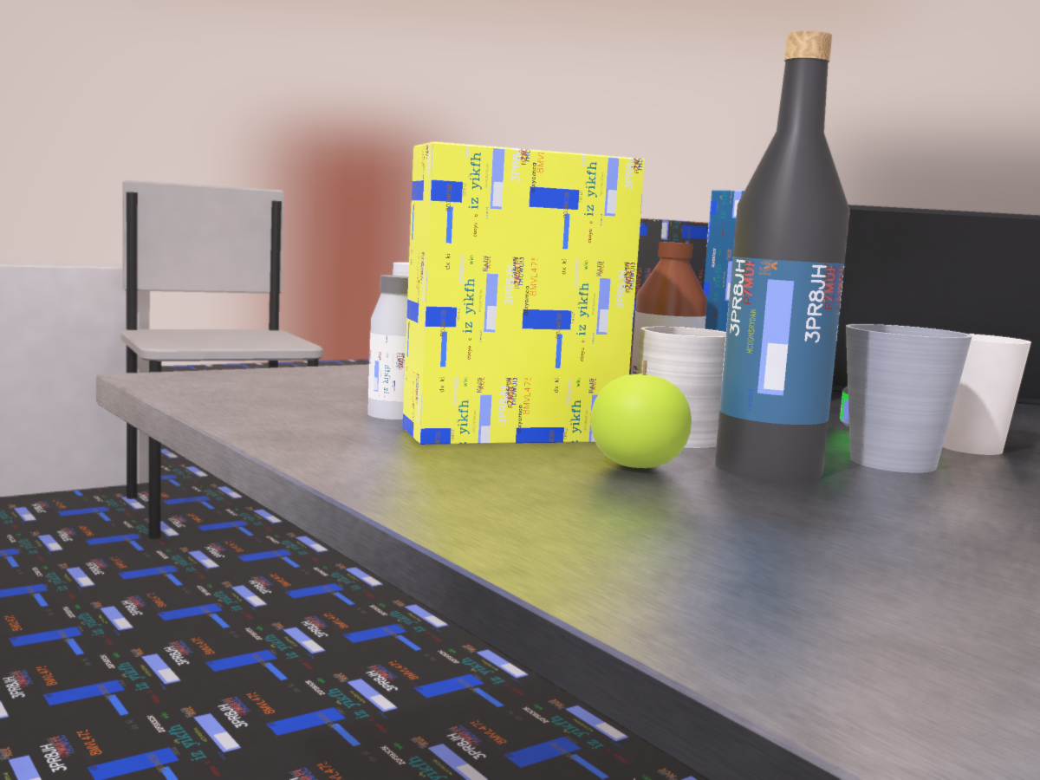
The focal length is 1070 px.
What's the camera's distance to the bottle at (388, 349) (millimetres)? Roughly is fine. Just the number. -> 866
need distance the cup at (901, 393) to the box at (517, 291)
In millimetres, please. Roughly is fine. Just the number. -> 287
What's the camera depth reading for the box at (517, 291) (millimetres)? Roughly is fine. Just the number. -> 788
Compare the depth of the surface at (301, 746) and the cup at (901, 393); which is closer to the camera? -> cup at (901, 393)
From the camera, how far is the surface at (728, 203) (millimetres)? Roughly is fine. Just the number. -> 991
What's the z-distance of the surface at (20, 511) from the camera (millimetres)? Roughly is fine. Just the number. -> 2719
